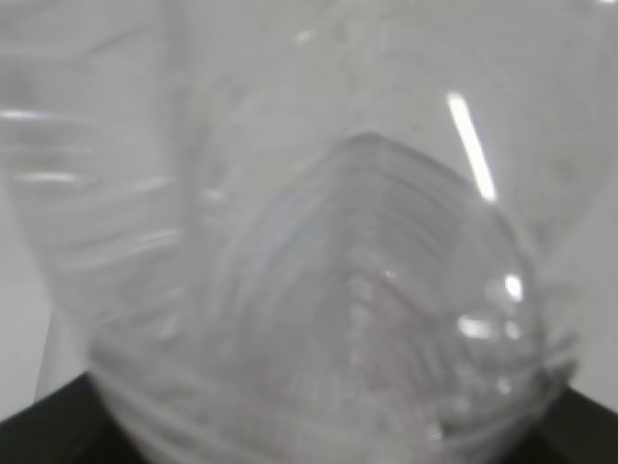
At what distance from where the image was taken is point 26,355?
0.439 metres

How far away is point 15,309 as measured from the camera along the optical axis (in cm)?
42.0

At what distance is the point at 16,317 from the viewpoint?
423 millimetres

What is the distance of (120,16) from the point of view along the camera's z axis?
443 mm

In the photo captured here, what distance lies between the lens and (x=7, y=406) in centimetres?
42.8

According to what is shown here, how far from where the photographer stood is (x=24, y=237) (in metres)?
0.406

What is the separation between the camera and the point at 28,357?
441 mm
